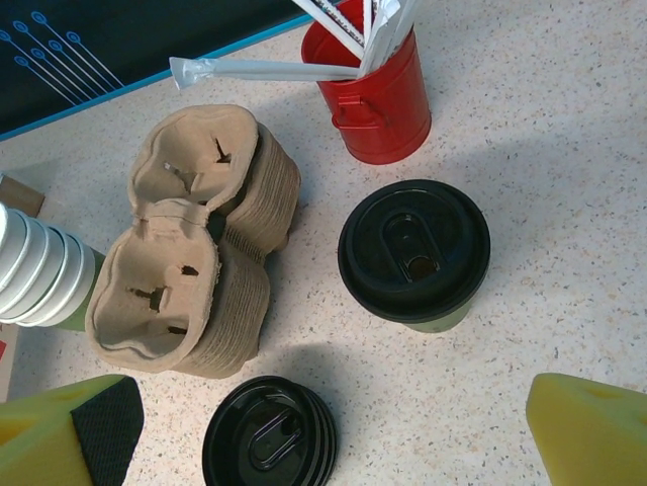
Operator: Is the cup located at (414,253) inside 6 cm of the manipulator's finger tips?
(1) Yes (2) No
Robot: (2) No
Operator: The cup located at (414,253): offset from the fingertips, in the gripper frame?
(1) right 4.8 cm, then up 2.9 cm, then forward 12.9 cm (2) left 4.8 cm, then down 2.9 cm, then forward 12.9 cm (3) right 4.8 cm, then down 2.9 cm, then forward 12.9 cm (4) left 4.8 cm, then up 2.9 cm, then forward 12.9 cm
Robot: (3) right 4.8 cm, then down 2.9 cm, then forward 12.9 cm
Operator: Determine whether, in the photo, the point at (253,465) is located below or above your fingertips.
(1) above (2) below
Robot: (2) below
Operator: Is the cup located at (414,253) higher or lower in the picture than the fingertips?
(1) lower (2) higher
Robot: (2) higher
